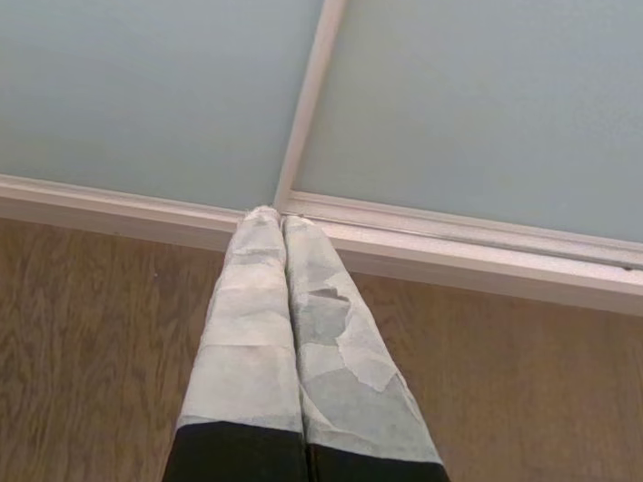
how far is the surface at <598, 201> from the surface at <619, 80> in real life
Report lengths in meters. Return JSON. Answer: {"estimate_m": 0.16}
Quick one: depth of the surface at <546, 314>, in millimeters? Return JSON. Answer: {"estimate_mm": 804}
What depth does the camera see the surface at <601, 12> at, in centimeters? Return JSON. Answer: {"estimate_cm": 43}
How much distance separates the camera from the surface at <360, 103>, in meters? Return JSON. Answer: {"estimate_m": 0.51}
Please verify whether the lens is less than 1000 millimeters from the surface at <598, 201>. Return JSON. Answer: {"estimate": true}
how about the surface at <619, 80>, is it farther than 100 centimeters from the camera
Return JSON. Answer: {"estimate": false}
